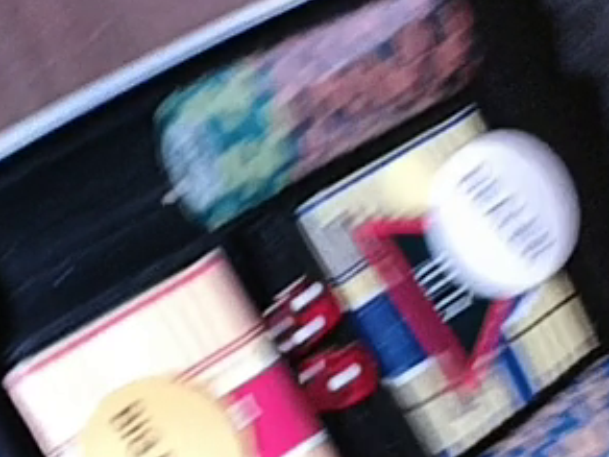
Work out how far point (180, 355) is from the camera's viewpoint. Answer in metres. 0.19
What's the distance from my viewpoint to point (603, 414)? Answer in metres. 0.21
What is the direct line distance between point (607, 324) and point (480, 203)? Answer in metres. 0.06
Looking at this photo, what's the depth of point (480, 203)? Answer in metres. 0.21
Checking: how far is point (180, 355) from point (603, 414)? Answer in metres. 0.13
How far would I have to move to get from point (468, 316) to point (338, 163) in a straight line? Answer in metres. 0.06
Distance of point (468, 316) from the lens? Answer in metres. 0.20
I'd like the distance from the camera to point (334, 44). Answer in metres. 0.20
